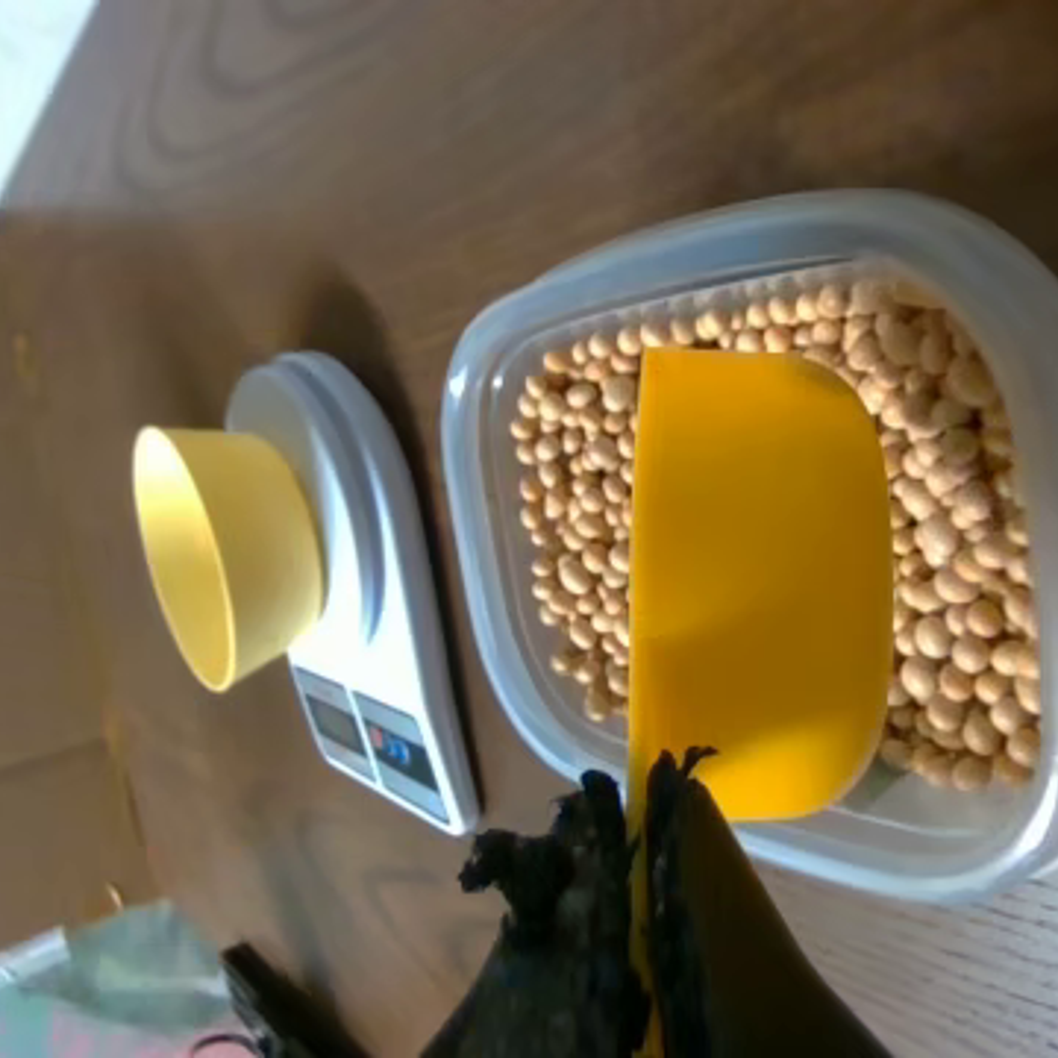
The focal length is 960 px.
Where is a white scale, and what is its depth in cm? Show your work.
Position in the image: (371, 680)
Edge pixels: (294, 355), (413, 812)
Apparent size = √((413 - 294)² + (812 - 355)²) = 472 px
Real size ≈ 22.0 cm
Distance from the camera = focal length · real size / apparent size = 960 · 22.0 / 472 = 44.7 cm
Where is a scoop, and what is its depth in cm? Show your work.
Position in the image: (765, 498)
Edge pixels: (761, 357), (761, 818)
Apparent size = 818 - 357 = 461 px
Real size ≈ 5.9 cm
Distance from the camera = focal length · real size / apparent size = 960 · 5.9 / 461 = 12.3 cm
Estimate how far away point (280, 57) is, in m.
0.425
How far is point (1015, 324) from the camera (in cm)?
12.9
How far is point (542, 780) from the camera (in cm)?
38.7
